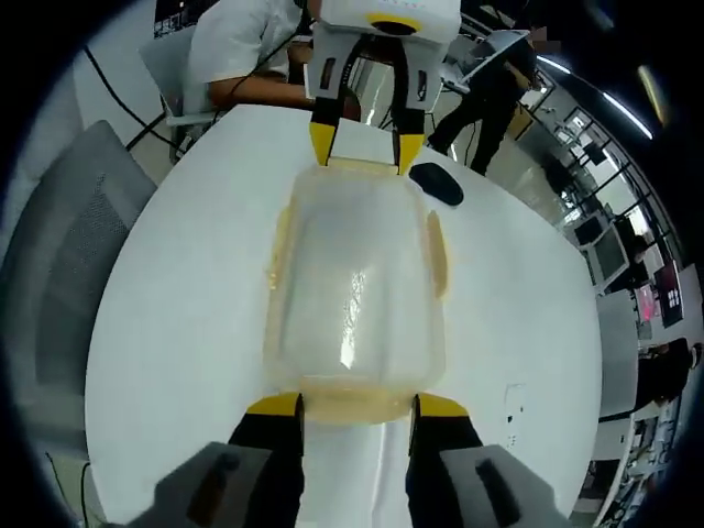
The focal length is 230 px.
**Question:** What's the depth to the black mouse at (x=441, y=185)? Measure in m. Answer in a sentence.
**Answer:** It's roughly 0.345 m from the lens.

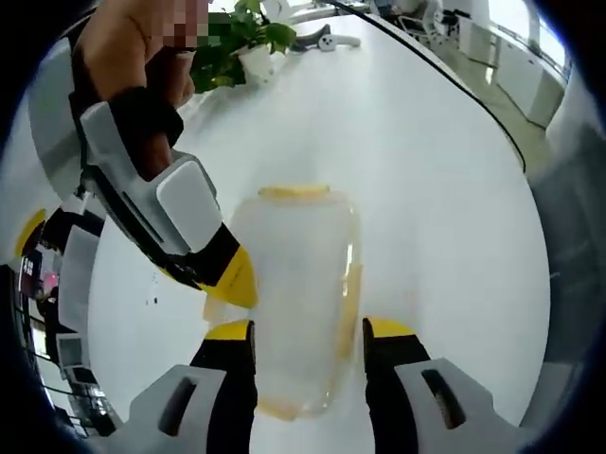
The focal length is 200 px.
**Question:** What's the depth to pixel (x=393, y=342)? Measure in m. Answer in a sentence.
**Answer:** It's roughly 0.076 m from the lens.

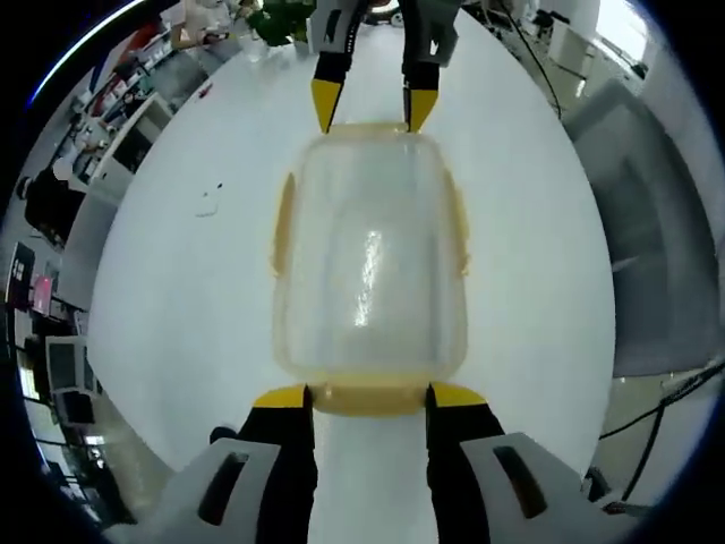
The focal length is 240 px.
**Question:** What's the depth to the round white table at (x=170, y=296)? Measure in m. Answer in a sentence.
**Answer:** It's roughly 0.279 m from the lens.

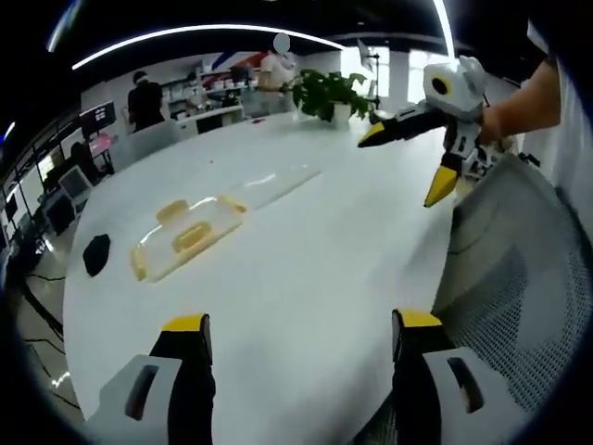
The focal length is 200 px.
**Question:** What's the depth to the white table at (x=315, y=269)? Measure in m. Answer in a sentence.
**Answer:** It's roughly 0.217 m from the lens.

